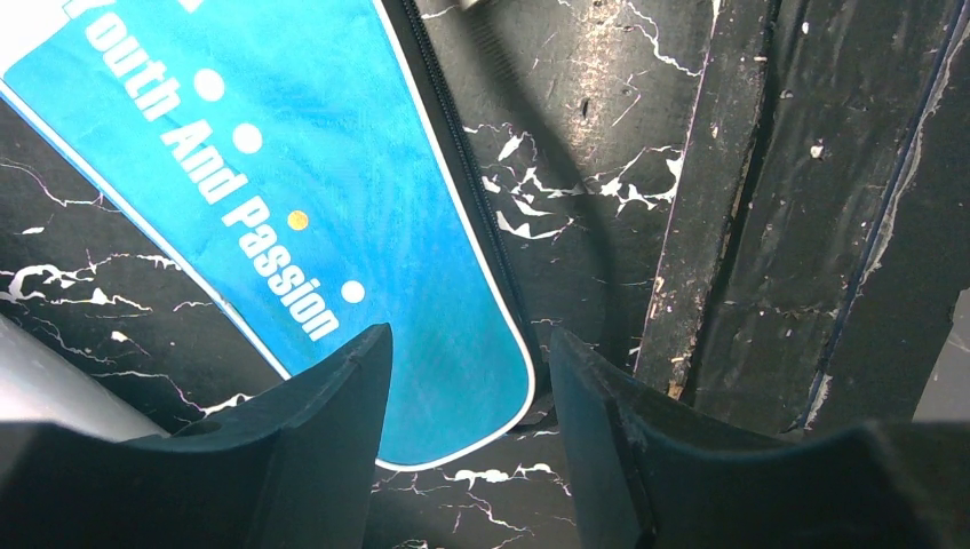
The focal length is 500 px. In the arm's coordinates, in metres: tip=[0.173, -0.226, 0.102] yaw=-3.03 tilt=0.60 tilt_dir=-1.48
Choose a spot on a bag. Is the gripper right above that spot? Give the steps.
Bag: at (254, 119)
Spot straight below the gripper: (468, 274)
Offset right in the image ≈ -0.086 m
Offset up in the image ≈ 0.065 m
Image right, in the arm's axes = (cos(yaw), sin(yaw)) = (cos(-3.03), sin(-3.03)) = (-0.994, -0.111)
Image up, in the arm's axes = (-sin(yaw), cos(yaw)) = (0.111, -0.994)
Move = offset right * image right + offset up * image up = -0.086 * (-0.994, -0.111) + 0.065 * (0.111, -0.994) = (0.093, -0.055) m
New position = tip + move = (0.173, -0.226) + (0.093, -0.055) = (0.266, -0.281) m
Distance to move = sqrt(0.093^2 + (-0.055)^2) = 0.108 m
Lined up (within 0.02 m)? 0.108 >= 0.02, so no
